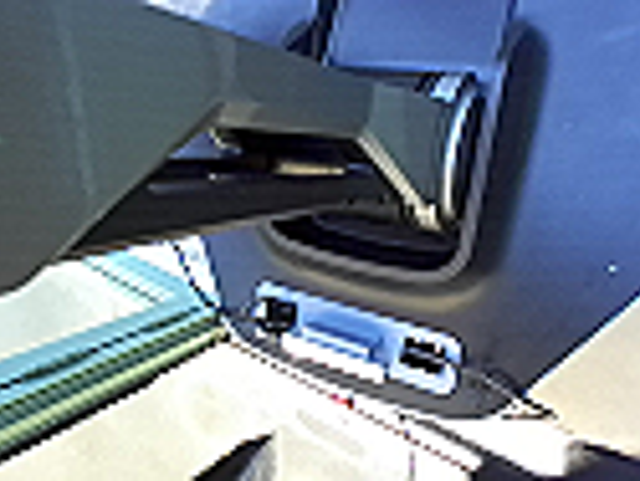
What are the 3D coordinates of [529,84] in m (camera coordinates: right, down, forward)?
(0.166, -0.124, 0.353)

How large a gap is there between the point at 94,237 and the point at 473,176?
280 mm

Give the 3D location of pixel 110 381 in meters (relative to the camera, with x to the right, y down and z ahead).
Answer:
(-0.336, 0.228, 0.772)

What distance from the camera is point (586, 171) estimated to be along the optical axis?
339 millimetres

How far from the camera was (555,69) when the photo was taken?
34.4 centimetres

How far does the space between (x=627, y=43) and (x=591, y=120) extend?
0.059 m

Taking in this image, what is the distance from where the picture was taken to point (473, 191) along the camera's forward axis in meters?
0.351

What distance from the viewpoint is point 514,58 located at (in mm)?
357

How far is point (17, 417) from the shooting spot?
666mm

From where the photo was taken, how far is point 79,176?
0.405 ft

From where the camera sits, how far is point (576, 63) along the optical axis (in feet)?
1.107

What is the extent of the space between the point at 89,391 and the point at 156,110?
0.734 m

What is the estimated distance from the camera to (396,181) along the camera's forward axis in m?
0.296

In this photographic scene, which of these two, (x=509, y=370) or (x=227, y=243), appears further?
(x=227, y=243)

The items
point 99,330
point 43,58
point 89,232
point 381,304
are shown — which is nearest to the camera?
point 43,58

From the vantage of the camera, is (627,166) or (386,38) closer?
(627,166)

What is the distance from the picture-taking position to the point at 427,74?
33.3 centimetres

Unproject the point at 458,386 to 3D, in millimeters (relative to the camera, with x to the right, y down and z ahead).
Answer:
(124, 131, 403)

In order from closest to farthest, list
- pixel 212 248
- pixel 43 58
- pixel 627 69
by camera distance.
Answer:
1. pixel 43 58
2. pixel 627 69
3. pixel 212 248

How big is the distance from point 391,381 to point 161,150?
36.0cm

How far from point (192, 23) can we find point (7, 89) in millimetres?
58
